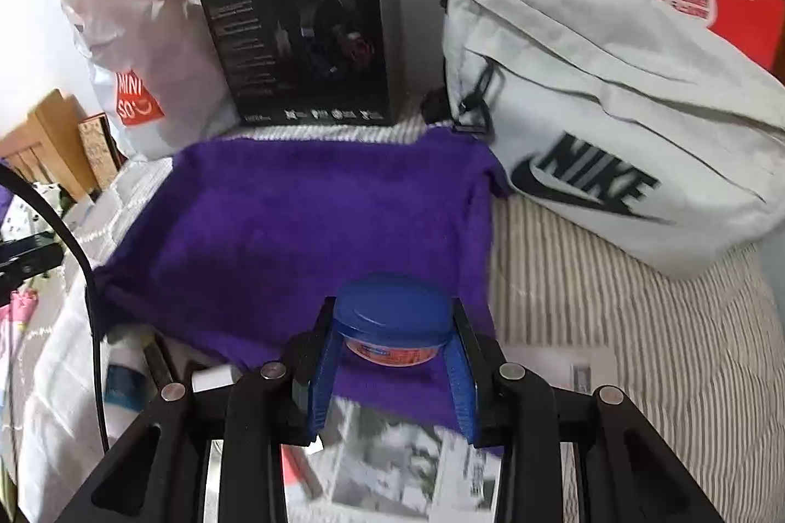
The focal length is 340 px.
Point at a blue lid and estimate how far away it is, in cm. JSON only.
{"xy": [378, 309], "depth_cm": 9.8}
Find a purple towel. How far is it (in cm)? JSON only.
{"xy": [231, 260], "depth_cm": 27.3}
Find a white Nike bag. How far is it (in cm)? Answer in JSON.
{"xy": [624, 116], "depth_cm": 18.9}
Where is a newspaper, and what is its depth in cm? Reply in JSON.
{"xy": [402, 490], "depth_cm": 15.5}
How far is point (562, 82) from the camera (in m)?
0.212
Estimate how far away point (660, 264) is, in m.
0.219
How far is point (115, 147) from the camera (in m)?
0.604
